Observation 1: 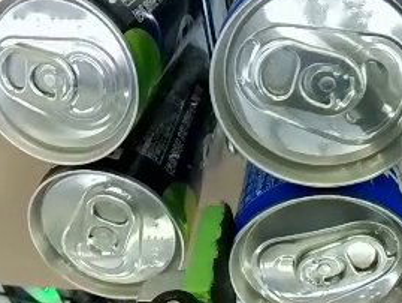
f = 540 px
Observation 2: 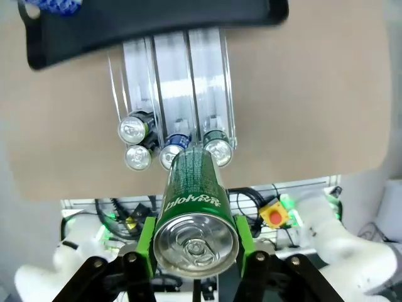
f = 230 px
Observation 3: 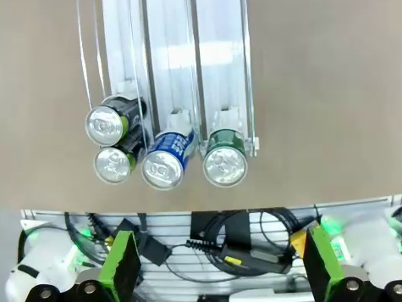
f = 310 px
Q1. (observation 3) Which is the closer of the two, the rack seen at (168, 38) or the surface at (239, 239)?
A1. rack seen at (168, 38)

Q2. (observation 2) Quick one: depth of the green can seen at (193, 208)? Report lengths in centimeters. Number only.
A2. 11.4

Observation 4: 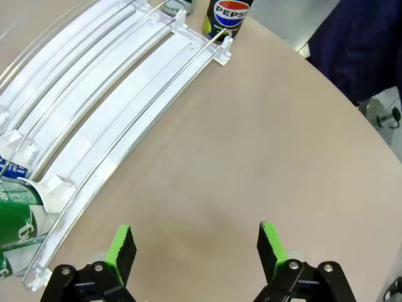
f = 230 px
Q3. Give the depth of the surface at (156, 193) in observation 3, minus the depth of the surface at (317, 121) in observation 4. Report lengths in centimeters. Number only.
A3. 24.0

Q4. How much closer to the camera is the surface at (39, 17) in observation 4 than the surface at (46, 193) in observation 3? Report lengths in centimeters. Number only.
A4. 31.1

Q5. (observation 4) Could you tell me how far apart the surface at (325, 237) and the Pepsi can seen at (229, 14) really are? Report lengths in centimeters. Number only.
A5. 32.0

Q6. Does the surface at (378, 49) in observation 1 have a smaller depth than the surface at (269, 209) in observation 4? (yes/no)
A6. yes

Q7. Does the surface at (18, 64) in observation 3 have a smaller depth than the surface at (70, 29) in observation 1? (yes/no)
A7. no

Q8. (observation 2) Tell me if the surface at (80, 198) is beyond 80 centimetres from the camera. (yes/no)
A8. no

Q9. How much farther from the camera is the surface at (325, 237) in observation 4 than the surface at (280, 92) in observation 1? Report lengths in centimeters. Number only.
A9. 15.3

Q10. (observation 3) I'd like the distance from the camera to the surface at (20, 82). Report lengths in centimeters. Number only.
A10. 49.9

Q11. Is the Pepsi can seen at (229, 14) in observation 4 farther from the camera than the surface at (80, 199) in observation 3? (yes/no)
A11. no

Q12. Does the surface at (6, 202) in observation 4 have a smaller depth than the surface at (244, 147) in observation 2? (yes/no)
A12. yes

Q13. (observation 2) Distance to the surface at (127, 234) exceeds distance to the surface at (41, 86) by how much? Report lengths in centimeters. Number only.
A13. 29.1

